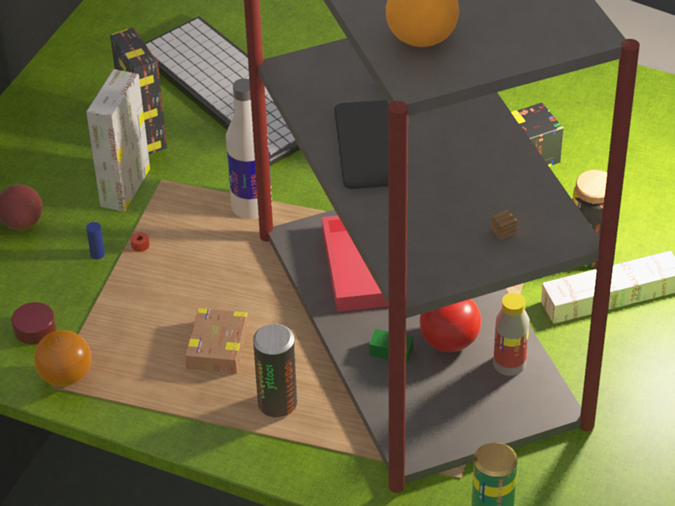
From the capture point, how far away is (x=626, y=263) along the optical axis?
2.658 meters

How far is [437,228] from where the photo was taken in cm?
229.5

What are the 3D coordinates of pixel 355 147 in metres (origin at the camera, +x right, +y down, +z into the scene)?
(0.023, -0.134, 2.391)

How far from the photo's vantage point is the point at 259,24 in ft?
8.128

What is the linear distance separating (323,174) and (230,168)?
0.394 m

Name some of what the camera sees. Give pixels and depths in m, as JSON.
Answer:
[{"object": "cylinder", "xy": [95, 240], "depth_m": 2.710}, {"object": "box", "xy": [624, 287], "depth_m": 2.625}]

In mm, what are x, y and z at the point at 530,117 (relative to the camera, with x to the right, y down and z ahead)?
(289, -203, 2832)

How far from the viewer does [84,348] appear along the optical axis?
8.314ft

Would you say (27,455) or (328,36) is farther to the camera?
(27,455)

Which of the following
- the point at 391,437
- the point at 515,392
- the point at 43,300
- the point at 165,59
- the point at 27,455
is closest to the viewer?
the point at 391,437

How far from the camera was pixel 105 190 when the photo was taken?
2.787 m

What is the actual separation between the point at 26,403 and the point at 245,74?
0.718 m

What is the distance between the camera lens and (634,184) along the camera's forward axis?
2828 millimetres

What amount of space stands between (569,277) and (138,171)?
666mm

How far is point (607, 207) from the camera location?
2.206 metres

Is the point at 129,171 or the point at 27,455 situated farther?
the point at 27,455

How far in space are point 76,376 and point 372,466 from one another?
16.38 inches

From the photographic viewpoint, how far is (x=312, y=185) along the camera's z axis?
284.0 cm
